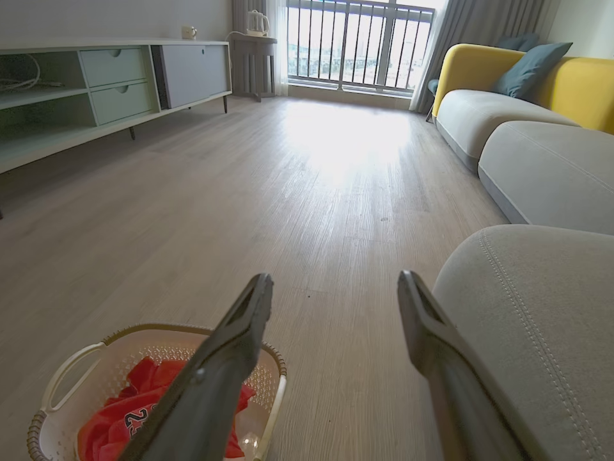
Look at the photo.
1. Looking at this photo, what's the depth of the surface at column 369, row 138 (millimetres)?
2270
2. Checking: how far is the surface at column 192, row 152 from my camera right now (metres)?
1.796
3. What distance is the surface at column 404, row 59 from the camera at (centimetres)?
360.8
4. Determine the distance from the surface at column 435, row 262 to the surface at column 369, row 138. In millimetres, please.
1502
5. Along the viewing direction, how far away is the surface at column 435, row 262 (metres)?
0.984
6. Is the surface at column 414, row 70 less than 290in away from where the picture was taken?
yep
